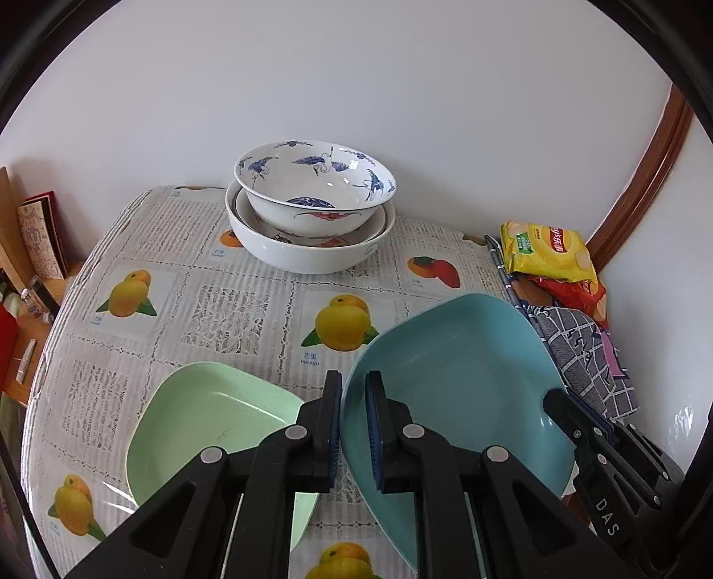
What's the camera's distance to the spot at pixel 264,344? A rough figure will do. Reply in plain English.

The spot at pixel 264,344 lies at roughly 24 centimetres from the camera.

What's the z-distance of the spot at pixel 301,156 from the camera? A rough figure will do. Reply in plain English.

The depth of the spot at pixel 301,156 is 32 centimetres.

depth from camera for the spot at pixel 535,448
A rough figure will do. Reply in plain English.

The spot at pixel 535,448 appears at a camera distance of 13 centimetres.

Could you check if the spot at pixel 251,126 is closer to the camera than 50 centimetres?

Yes

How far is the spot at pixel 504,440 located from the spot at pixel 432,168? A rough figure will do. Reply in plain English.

distance from the spot at pixel 504,440 to the spot at pixel 432,168 is roughly 39 centimetres

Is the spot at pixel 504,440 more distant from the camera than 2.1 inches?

Yes

